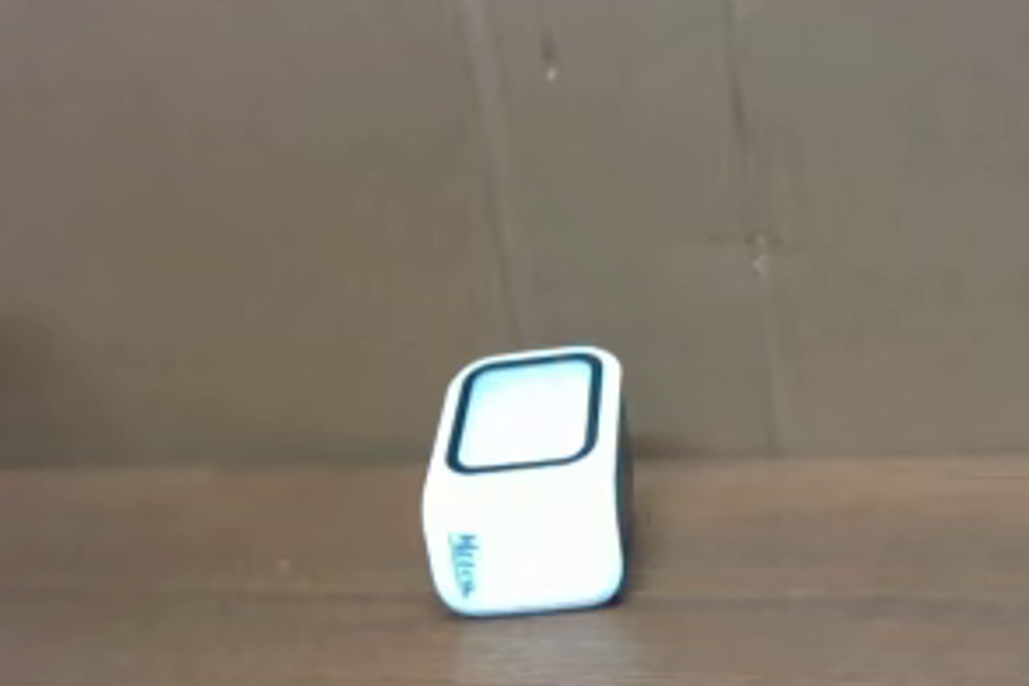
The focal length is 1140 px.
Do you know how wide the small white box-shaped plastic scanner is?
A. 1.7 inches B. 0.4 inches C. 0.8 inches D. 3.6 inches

D.

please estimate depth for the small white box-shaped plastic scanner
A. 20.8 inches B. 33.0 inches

A.

